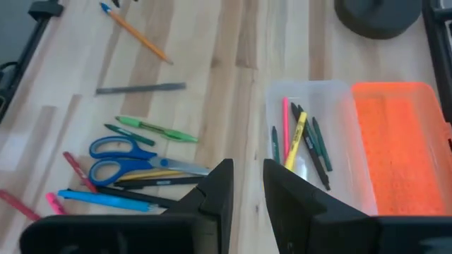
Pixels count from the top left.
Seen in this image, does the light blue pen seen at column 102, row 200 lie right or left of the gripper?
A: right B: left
B
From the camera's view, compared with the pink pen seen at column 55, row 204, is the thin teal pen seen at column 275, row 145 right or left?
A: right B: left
A
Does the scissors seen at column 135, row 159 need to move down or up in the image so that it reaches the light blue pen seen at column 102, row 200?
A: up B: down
B
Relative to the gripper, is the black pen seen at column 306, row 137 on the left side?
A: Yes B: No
B
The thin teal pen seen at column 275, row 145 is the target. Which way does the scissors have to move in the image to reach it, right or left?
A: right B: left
A
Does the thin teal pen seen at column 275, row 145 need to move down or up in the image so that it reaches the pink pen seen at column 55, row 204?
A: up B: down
B
